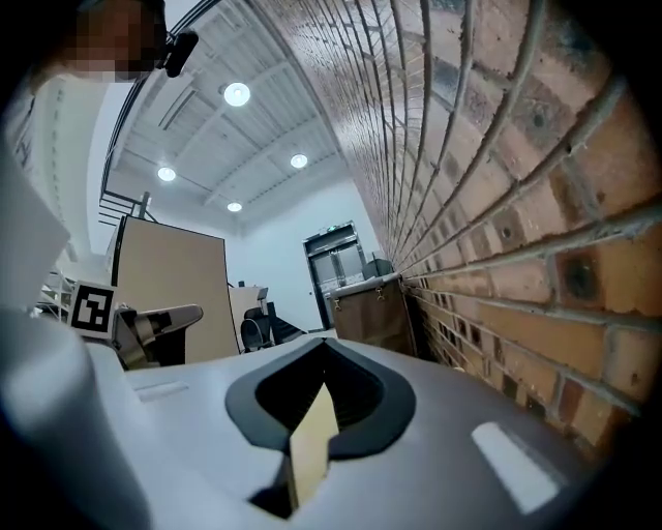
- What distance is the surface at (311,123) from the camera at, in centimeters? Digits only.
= 390.4
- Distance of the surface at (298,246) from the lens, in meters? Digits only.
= 5.633
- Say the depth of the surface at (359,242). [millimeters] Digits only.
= 4885
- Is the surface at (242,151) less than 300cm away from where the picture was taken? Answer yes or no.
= No
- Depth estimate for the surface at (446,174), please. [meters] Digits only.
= 0.208
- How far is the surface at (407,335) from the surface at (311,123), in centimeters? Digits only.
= 575.6
